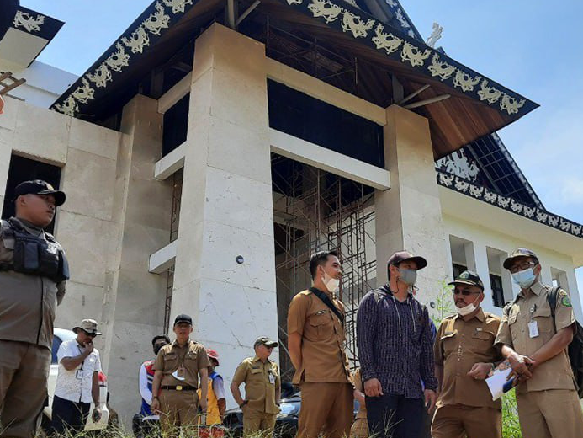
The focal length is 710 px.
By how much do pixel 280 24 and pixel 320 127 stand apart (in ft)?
6.92

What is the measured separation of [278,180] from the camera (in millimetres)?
16867

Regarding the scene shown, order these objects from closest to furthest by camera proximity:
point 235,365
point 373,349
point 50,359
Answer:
point 50,359 → point 373,349 → point 235,365

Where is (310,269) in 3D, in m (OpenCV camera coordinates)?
(0.15, 0.38, 5.37)

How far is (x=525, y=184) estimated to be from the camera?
19.9m

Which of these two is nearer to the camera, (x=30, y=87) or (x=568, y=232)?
(x=30, y=87)

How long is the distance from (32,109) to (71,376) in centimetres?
815

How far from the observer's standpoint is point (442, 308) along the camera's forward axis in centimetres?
969

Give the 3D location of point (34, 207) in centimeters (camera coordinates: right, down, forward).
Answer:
(-144, -7, 411)

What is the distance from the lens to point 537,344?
186 inches

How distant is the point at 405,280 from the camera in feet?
16.8

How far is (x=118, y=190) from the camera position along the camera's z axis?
548 inches

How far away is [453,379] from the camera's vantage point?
4.84 meters

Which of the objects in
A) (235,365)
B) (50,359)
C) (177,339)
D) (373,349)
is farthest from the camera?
(235,365)

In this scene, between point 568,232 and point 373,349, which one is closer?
point 373,349

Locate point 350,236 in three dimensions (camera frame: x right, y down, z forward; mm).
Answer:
(1281, 373, 15347)

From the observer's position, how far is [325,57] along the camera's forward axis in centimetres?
1456

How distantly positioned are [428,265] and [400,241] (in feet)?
2.54

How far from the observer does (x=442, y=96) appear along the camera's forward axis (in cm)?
1448

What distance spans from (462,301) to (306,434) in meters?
1.52

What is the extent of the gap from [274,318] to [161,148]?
16.3ft

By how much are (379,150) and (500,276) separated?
6.74m

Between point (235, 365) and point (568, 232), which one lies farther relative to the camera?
point (568, 232)
